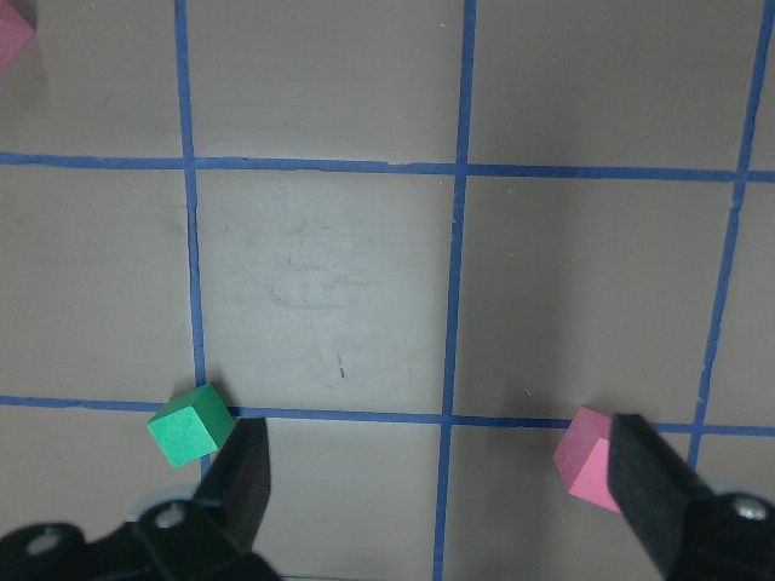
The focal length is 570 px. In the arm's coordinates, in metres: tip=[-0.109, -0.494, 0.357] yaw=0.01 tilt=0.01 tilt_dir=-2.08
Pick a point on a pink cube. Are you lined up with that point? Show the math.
Pink cube: pixel (583, 450)
Where the gripper would land: (422, 245)
Error right in the image ≈ 0.138 m
Error up in the image ≈ -0.177 m
Image right, in the arm's axes = (cos(yaw), sin(yaw)) = (cos(0.01), sin(0.01)) = (1.000, 0.010)
Image up, in the arm's axes = (-sin(yaw), cos(yaw)) = (-0.010, 1.000)
Move = error right * image right + error up * image up = 0.138 * (1.000, 0.010) + (-0.177) * (-0.010, 1.000) = (0.140, -0.176) m
Target = tip + move = (-0.109, -0.494) + (0.140, -0.176) = (0.031, -0.670) m
Length of the move = sqrt(0.140^2 + (-0.176)^2) = 0.225 m
Lined up (within 0.02 m)? 0.225 >= 0.02, so no
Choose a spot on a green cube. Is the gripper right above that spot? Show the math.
Green cube: pixel (191, 426)
Where the gripper would land: (422, 245)
Error right in the image ≈ -0.209 m
Error up in the image ≈ -0.154 m
Image right, in the arm's axes = (cos(yaw), sin(yaw)) = (cos(0.01), sin(0.01)) = (1.000, 0.010)
Image up, in the arm's axes = (-sin(yaw), cos(yaw)) = (-0.010, 1.000)
Move = error right * image right + error up * image up = -0.209 * (1.000, 0.010) + (-0.154) * (-0.010, 1.000) = (-0.207, -0.156) m
Target = tip + move = (-0.109, -0.494) + (-0.207, -0.156) = (-0.316, -0.650) m
Length of the move = sqrt((-0.207)^2 + (-0.156)^2) = 0.259 m
Lined up (within 0.02 m)? 0.259 >= 0.02, so no
